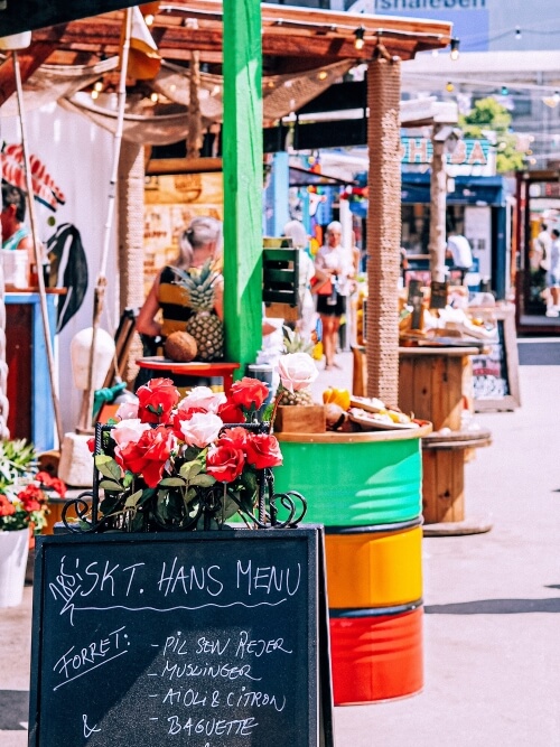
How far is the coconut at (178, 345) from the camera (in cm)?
1080.4
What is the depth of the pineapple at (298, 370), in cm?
849.4
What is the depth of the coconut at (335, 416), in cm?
871.5
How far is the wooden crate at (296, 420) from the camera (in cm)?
833.9
